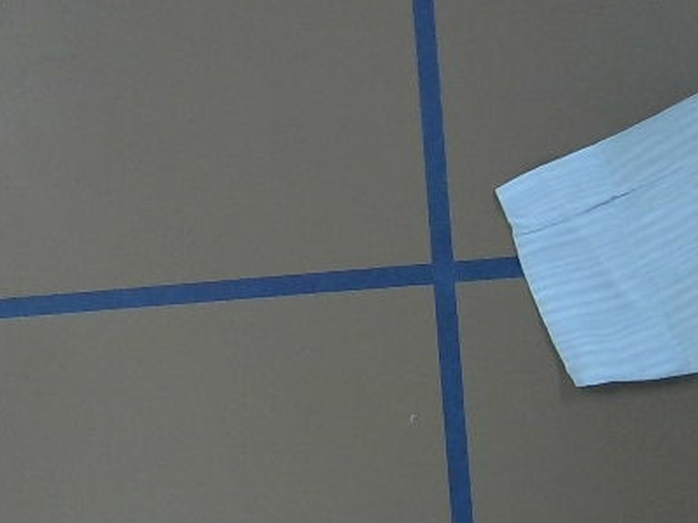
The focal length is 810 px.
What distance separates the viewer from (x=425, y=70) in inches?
15.68

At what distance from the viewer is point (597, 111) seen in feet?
1.295

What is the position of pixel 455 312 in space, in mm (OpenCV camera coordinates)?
(50, 24, 389)

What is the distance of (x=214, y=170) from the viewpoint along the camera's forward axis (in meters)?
0.398

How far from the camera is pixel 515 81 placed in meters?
0.397

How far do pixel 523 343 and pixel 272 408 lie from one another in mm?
122

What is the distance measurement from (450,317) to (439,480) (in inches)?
3.02

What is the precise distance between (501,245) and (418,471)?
0.113 m

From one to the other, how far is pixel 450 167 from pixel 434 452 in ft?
0.442

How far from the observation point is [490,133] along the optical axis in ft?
1.297

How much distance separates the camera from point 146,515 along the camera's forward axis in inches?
15.20

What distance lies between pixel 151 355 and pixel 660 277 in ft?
0.790

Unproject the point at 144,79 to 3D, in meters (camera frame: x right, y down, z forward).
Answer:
(-0.102, -0.090, 0.402)

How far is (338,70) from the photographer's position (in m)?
0.399

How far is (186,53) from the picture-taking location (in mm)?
402

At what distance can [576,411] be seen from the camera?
384 millimetres

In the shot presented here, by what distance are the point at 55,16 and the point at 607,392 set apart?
0.325m

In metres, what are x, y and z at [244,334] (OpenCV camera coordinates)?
(-0.051, 0.036, 0.391)
